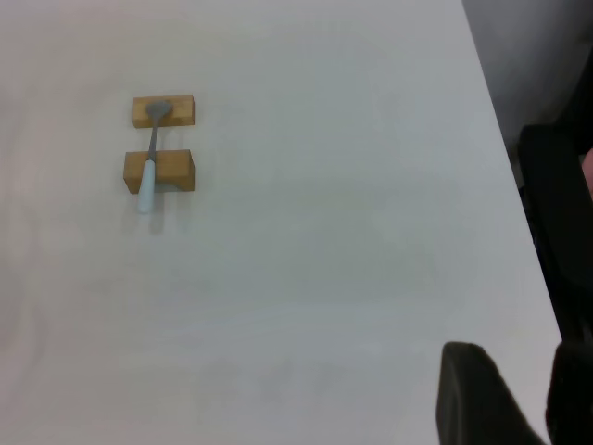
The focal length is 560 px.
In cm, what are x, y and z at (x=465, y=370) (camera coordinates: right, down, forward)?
(3.3, 2.7, 10.7)

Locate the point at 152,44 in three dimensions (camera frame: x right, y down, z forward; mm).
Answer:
(-155, -203, 633)

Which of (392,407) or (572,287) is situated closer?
(392,407)

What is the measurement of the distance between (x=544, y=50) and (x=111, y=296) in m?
0.825

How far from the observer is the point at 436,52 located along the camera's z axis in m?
0.631

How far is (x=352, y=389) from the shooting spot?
1.490ft

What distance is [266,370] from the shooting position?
46.1cm

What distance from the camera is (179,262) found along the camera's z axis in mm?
506

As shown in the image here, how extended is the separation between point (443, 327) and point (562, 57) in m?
0.700

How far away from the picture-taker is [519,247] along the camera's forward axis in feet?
1.694

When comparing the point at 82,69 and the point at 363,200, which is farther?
the point at 82,69

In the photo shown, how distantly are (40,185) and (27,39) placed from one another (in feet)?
0.659

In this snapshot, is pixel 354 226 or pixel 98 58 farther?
pixel 98 58

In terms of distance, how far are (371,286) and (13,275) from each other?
1.031 ft

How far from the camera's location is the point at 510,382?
0.458 meters

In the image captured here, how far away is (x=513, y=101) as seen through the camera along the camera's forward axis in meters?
1.056

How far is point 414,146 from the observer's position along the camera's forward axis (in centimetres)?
56.9

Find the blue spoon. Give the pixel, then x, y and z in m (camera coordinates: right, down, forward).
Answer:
(148, 171), at (-0.127, -0.049, 0.502)
